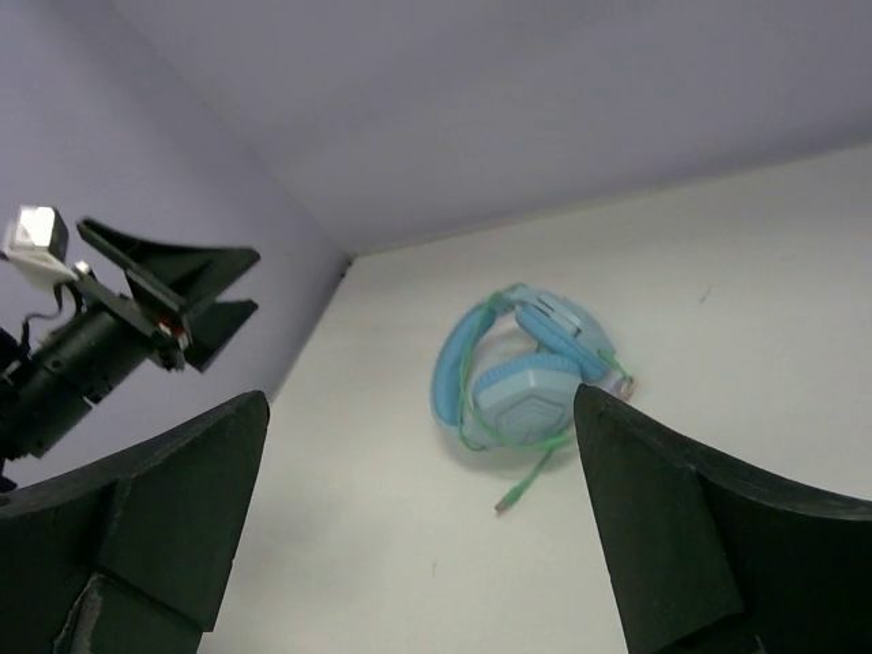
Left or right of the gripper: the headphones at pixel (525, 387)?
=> Right.
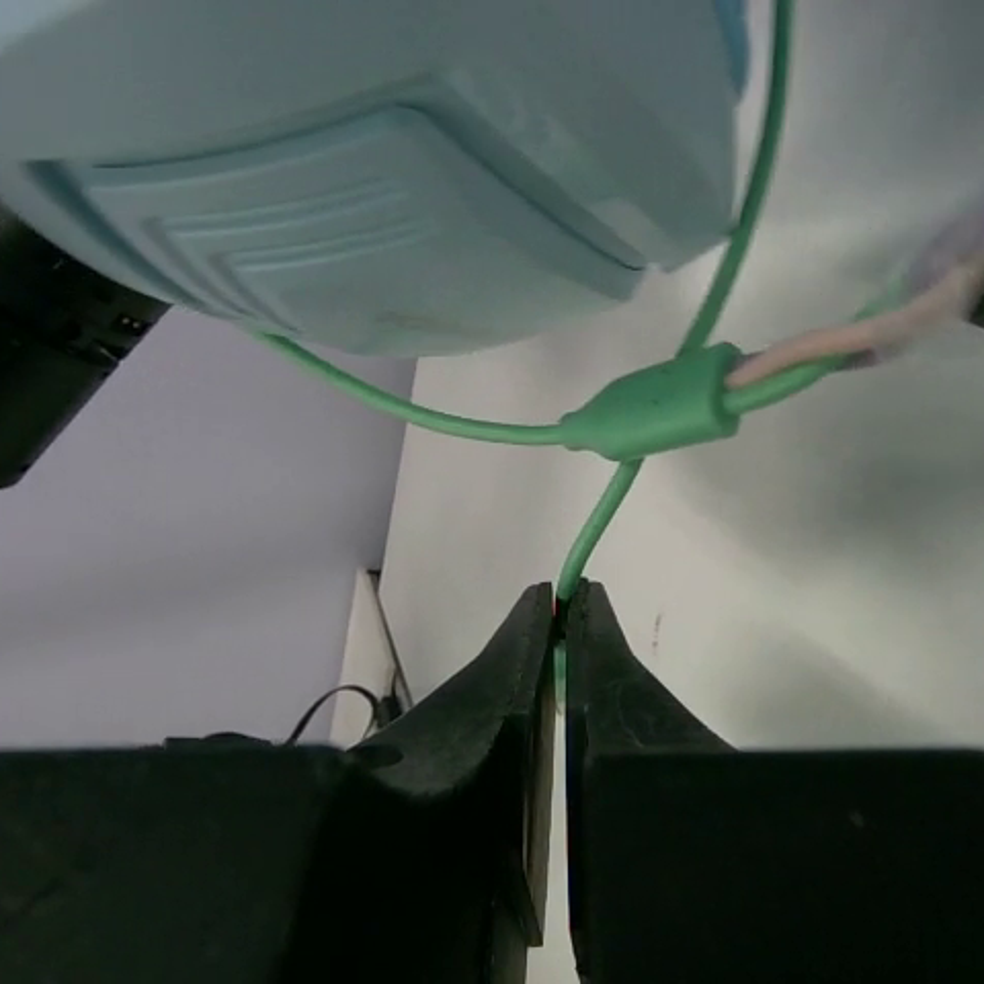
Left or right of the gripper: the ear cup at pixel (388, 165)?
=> Left.
